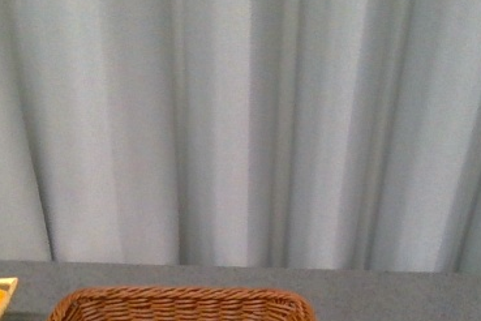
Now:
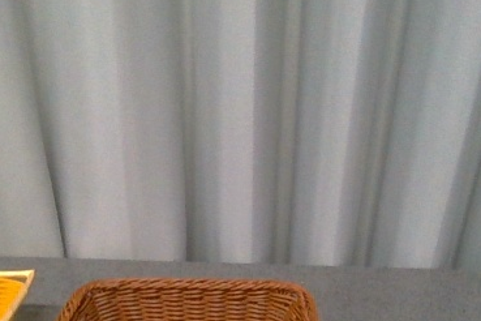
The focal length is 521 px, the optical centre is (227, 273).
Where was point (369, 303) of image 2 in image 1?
[370, 310]
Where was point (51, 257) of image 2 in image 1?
[37, 261]
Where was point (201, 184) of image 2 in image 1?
[194, 185]
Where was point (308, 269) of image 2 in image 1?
[306, 273]
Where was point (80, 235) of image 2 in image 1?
[68, 237]
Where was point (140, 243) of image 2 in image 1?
[130, 246]
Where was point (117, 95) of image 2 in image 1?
[105, 92]
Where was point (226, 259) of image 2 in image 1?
[220, 262]
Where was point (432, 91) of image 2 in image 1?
[436, 88]
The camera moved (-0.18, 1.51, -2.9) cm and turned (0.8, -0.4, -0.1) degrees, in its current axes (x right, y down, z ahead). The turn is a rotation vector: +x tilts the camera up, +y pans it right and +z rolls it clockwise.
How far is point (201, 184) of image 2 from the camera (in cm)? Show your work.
In image 1: (194, 185)
Lens distortion: small
With the camera's turn undone = (194, 185) rotated by (-0.8, 0.4, 0.1) degrees = (198, 192)
Parallax in y = 192 - 184 = 8 px, too small to triangulate
Depth by eye ~ 69.3 cm
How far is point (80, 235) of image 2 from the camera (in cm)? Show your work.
In image 1: (68, 237)
Lens distortion: small
With the camera's turn undone = (68, 237) rotated by (-0.8, 0.4, 0.1) degrees = (72, 244)
Parallax in y = 244 - 235 = 9 px, too small to triangulate
Depth by eye ~ 72.4 cm
